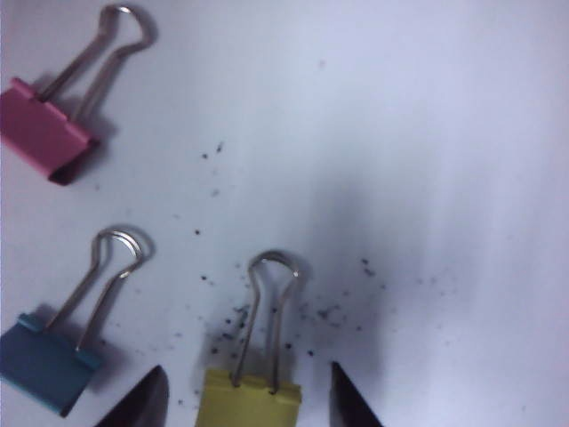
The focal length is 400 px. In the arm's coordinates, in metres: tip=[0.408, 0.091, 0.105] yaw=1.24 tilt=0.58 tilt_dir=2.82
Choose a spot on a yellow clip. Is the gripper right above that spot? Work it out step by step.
Yellow clip: at (251, 395)
Where the gripper would land: (258, 346)
Error right in the picture ≈ -0.001 m
Error up in the picture ≈ -0.010 m
Picture right, in the arm's axes = (cos(yaw), sin(yaw)) = (cos(1.24), sin(1.24)) = (0.325, 0.946)
Picture up, in the arm's axes = (-sin(yaw), cos(yaw)) = (-0.946, 0.325)
Move = error right × picture right + error up × picture up = -0.001 × (0.325, 0.946) + (-0.010) × (-0.946, 0.325) = (0.009, -0.004) m
Target = tip + move = (0.408, 0.091) + (0.009, -0.004) = (0.417, 0.087) m
Length of the move = √(0.009² + (-0.004)²) = 0.010 m
Lined up (within 0.02 m)? 0.010 < 0.02, so yes
